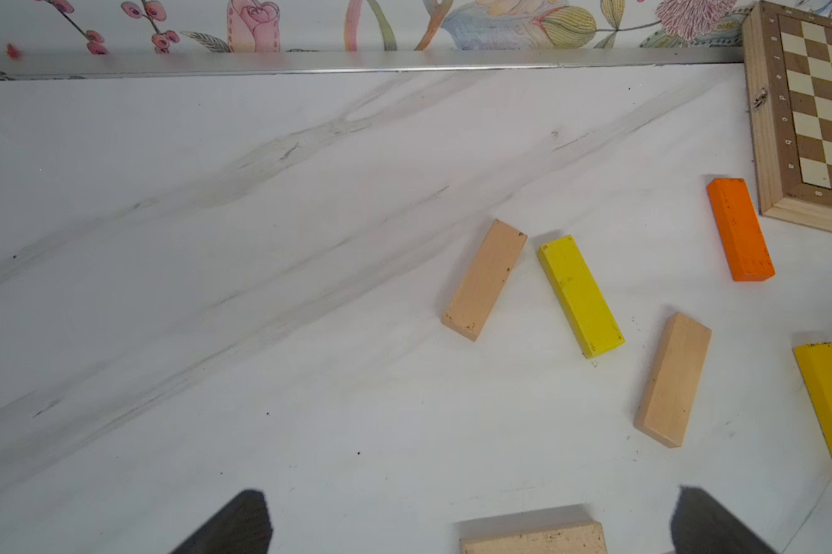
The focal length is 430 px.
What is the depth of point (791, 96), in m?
0.406
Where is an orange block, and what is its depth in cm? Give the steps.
Position in the image: (733, 209)
Edges: (725, 178), (755, 281)
Apparent size = sqrt((755 - 725)**2 + (281 - 178)**2) = 107 px
True size ~ 8.9 cm
Depth = focal length * true size / apparent size = 430 * 8.9 / 107 = 35.8 cm
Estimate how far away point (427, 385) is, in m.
0.298
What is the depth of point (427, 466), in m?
0.279
